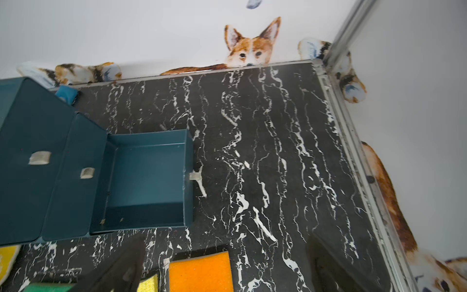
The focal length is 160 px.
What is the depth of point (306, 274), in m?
0.311
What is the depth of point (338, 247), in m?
0.323
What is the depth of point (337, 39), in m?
0.456
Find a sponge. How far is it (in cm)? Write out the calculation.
Position in the image: (203, 274)
Edges: (168, 277), (231, 271)
Size in the image = √((231 − 168)² + (277 − 271)²) = 63 px
True size ≈ 11.5 cm
Depth = focal length × true size / size in the image = 160 × 11.5 / 63 = 29.2 cm
